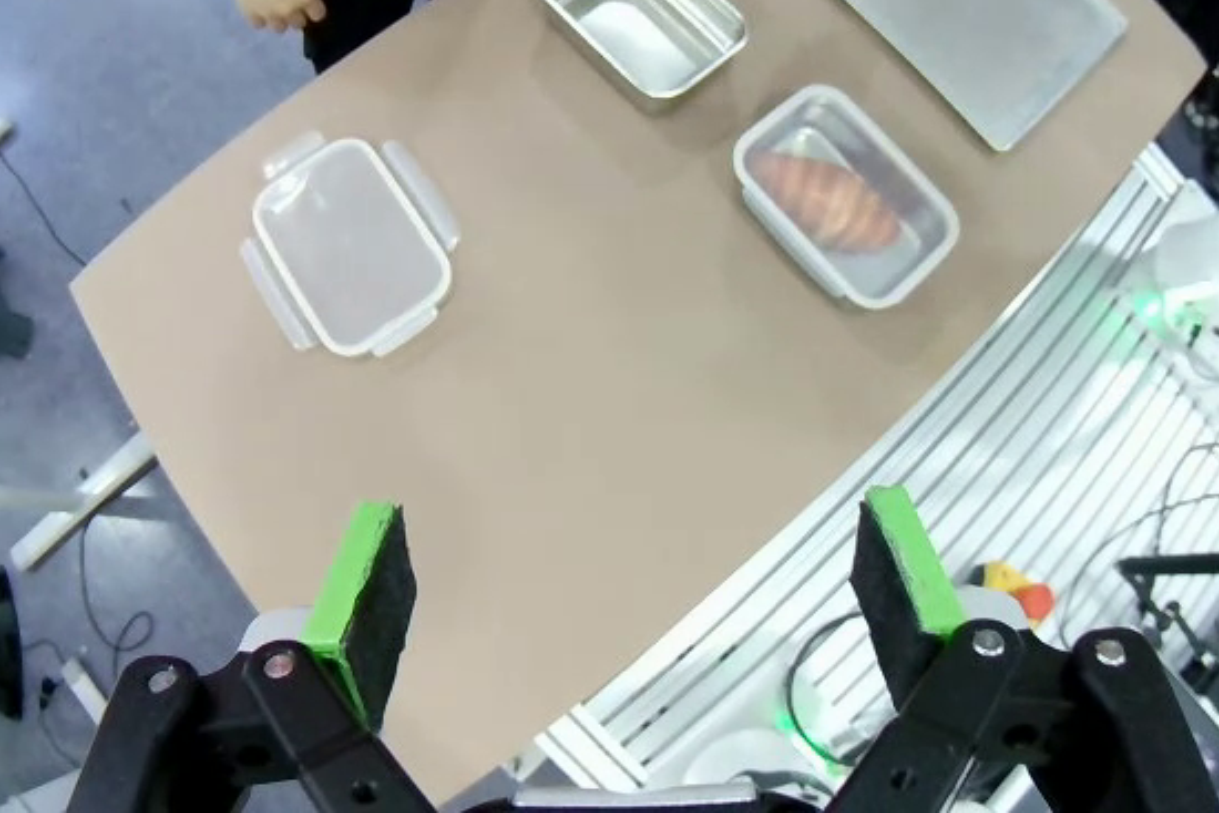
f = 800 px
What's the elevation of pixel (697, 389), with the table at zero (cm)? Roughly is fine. 0 cm
